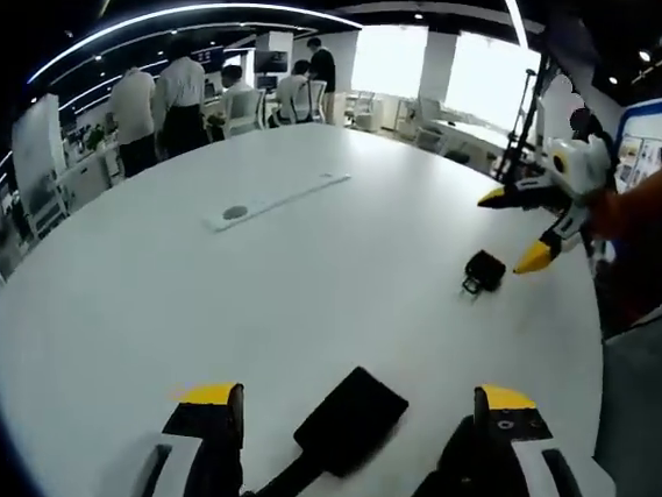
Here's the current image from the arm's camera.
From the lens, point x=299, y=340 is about 214mm away.
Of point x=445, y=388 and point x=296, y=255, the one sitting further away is point x=296, y=255.
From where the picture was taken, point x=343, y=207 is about 406mm away.
